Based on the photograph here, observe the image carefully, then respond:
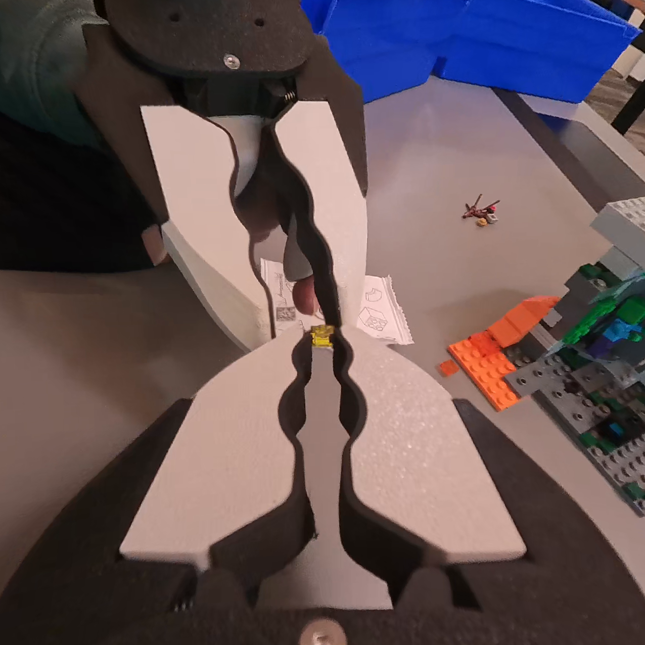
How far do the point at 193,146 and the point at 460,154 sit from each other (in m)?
0.380

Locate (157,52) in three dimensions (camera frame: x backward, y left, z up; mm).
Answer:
(-143, 54, 88)

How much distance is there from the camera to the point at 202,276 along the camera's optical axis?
0.436 ft

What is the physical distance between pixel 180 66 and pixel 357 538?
15.3 centimetres

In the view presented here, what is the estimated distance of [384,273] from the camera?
0.288m

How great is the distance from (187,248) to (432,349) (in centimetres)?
16.7

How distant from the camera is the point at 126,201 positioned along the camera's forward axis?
0.809ft

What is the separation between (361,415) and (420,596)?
40 mm

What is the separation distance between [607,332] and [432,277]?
114 millimetres

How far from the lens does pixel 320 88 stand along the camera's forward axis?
16.6 centimetres

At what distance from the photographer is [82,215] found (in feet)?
0.745

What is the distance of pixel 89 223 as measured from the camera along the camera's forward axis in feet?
0.740

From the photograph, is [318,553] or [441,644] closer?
[441,644]

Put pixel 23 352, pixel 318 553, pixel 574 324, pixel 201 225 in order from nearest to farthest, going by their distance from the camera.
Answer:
pixel 201 225 → pixel 318 553 → pixel 23 352 → pixel 574 324

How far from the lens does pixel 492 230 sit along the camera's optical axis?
363 millimetres

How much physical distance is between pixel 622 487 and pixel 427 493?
20.7 cm

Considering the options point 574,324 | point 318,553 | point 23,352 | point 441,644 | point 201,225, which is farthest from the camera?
point 574,324

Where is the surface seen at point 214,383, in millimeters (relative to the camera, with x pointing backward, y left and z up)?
(-99, 27, -15)

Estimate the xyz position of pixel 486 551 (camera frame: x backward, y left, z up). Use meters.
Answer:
(-0.061, -0.026, -0.036)

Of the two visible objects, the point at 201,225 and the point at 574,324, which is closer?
the point at 201,225

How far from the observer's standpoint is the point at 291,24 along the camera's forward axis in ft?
0.542

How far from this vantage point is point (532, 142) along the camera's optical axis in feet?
1.721

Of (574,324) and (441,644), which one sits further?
(574,324)
